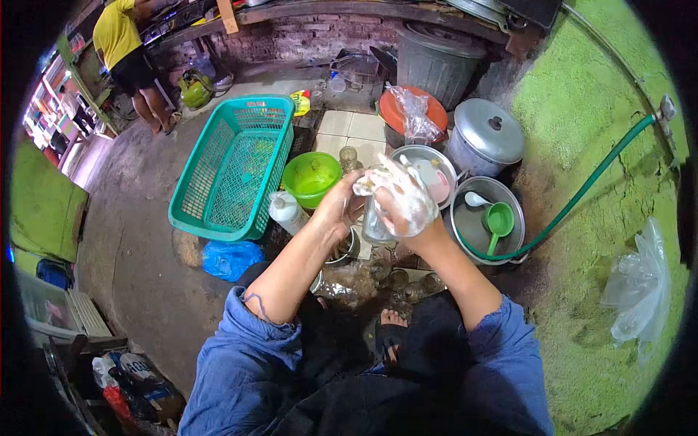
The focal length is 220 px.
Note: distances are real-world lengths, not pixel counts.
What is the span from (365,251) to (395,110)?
1.960 feet

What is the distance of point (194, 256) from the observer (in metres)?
0.795

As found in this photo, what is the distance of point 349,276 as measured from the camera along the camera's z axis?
2.883ft

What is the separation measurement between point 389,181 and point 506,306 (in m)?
0.264

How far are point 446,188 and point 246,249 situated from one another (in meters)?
0.830

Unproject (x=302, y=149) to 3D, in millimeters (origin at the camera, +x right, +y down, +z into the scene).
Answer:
(-236, -290, 985)

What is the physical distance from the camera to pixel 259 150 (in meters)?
0.944

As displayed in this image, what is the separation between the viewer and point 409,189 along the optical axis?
0.289 m

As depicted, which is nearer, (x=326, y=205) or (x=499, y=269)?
(x=326, y=205)

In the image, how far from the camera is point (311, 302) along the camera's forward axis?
416 millimetres

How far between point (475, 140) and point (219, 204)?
1.055 metres

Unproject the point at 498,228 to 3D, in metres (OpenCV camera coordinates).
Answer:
(0.589, 0.063, 0.776)

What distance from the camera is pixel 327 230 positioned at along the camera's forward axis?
315 mm

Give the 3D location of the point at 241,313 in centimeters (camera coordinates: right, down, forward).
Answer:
(-15.9, 14.2, 26.5)

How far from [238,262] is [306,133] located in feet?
2.136

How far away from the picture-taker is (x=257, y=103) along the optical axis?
858 mm

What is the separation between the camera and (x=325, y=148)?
1100mm

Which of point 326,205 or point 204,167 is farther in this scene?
point 204,167

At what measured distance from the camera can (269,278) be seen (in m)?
0.297

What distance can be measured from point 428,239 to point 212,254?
80.3cm
